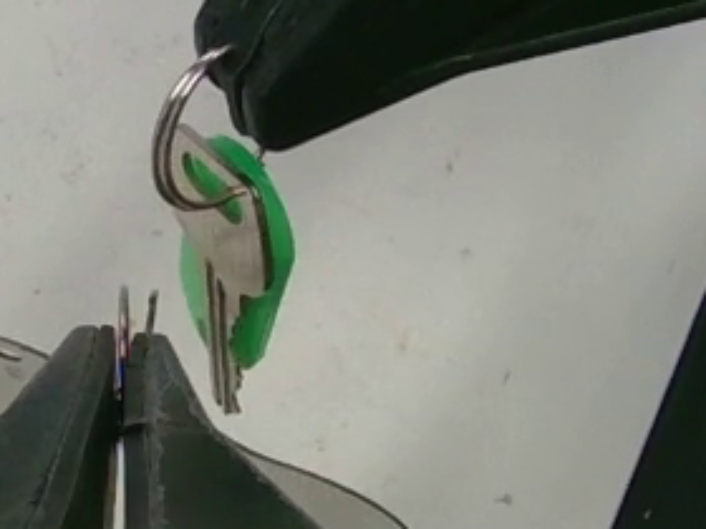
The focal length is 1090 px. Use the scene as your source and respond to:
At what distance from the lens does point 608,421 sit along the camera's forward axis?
44.7cm

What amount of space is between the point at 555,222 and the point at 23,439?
411 millimetres

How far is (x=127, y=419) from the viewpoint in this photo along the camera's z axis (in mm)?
124

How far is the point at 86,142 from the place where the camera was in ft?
1.518

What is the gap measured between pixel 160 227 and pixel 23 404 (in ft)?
1.128

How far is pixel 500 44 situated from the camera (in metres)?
0.139

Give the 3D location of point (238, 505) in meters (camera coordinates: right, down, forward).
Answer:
(-0.009, 0.019, 0.087)

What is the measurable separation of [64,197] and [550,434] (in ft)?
0.708

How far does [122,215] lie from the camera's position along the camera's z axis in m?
0.447

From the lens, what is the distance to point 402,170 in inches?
19.29

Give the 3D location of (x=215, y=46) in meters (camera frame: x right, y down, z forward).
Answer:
(-0.017, -0.027, 0.133)

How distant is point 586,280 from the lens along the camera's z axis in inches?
18.87

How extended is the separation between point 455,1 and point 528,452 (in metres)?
0.323

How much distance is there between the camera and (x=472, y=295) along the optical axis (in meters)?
0.464

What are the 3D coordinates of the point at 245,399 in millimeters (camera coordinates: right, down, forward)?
(-42, 51, 418)

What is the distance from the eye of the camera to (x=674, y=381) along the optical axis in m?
0.463

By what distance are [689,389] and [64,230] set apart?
0.258 m
